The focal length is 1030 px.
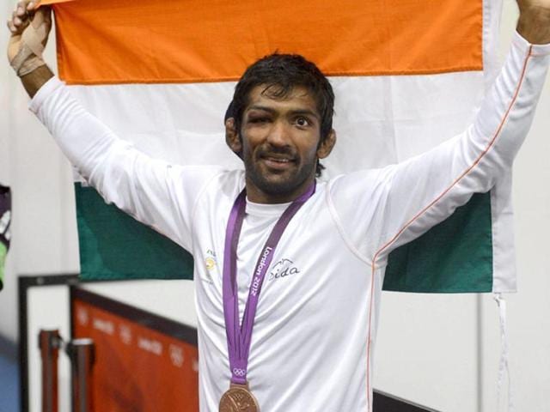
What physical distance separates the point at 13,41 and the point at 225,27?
596 mm

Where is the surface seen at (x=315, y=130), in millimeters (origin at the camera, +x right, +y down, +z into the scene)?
(92, -169, 2305)

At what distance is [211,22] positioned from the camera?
108 inches

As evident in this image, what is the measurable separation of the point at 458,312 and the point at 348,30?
1.06 meters

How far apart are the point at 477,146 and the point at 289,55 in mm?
549

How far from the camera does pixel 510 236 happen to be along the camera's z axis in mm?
2348

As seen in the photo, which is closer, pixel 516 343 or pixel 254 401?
pixel 254 401

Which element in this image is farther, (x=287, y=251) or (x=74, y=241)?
(x=74, y=241)

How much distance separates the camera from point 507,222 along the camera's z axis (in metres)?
2.33

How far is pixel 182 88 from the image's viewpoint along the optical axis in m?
2.82

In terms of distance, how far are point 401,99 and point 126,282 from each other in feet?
8.73

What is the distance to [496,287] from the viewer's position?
2.35m

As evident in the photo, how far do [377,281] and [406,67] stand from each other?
21.0 inches

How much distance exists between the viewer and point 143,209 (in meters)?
2.66

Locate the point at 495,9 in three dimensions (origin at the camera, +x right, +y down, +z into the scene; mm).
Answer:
(505, -450, 2350)

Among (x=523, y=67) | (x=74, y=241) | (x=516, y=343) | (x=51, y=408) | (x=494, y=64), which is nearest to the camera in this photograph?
(x=523, y=67)

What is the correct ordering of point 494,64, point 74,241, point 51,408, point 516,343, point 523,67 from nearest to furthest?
point 523,67 → point 494,64 → point 516,343 → point 51,408 → point 74,241

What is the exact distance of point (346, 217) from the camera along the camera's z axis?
2271 mm

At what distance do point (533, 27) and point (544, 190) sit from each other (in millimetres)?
940

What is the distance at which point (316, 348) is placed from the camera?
226 centimetres

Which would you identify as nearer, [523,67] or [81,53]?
[523,67]

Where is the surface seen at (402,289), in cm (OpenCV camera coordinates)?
(31, 20, 250)

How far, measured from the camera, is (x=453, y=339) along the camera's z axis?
3.17 metres
